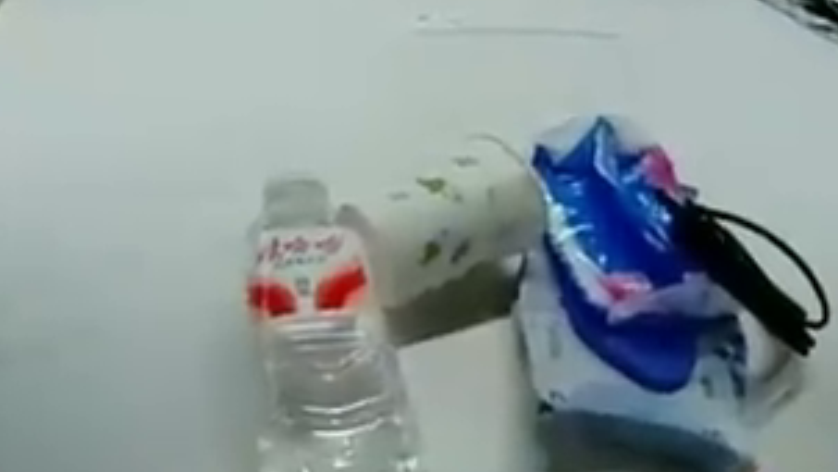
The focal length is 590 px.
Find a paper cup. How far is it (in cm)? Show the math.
Pixel: (467, 212)
Endpoints: (421, 167), (473, 268)
Apparent span = √((473 - 421)² + (268 - 167)²) = 114 px
Physical span ≈ 5.1 cm
Depth = focal length × physical span / apparent span = 590 × 5.1 / 114 = 26.4 cm
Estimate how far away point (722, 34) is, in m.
0.88
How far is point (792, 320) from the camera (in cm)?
27.7
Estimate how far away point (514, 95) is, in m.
0.49
